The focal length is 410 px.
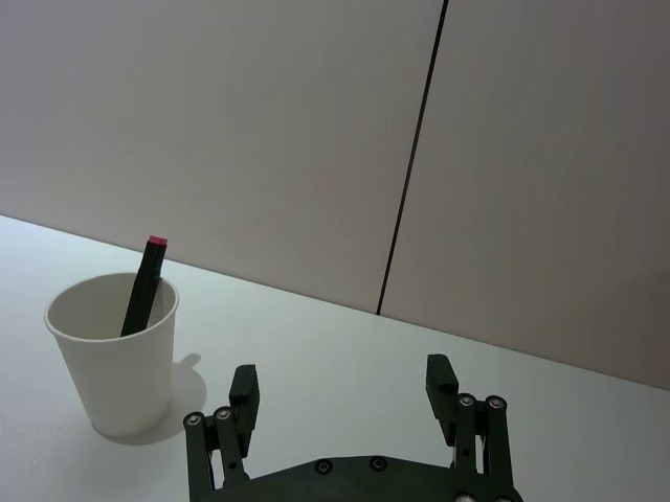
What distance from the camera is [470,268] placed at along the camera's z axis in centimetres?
46.4

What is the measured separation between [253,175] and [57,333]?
0.273 metres

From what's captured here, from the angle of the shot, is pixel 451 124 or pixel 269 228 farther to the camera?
pixel 269 228

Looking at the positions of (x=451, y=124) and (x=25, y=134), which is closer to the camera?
(x=451, y=124)

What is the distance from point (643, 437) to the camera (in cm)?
41.0

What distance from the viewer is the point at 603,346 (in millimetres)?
461

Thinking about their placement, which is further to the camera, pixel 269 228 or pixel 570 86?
pixel 269 228

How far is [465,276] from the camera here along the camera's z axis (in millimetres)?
471

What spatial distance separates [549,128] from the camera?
0.378 m

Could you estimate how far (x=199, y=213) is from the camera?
1.748 ft

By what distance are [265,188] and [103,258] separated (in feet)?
0.843

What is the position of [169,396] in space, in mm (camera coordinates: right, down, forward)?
(-141, 126, 355)

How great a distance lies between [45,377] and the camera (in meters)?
0.382

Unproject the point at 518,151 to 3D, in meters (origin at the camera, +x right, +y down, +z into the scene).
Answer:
(0.179, -0.097, 0.394)

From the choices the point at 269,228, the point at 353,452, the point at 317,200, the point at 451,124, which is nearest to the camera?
the point at 353,452

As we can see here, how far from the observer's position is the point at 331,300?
539 millimetres

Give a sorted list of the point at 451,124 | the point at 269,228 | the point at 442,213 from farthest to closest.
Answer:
the point at 269,228 → the point at 442,213 → the point at 451,124

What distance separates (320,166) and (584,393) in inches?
15.16

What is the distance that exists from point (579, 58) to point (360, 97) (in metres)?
0.194

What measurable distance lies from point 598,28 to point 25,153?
0.679 m

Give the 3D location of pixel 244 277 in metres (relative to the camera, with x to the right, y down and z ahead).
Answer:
(-0.119, 0.035, 0.560)

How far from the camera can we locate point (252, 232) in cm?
52.5

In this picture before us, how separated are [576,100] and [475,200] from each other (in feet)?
0.406
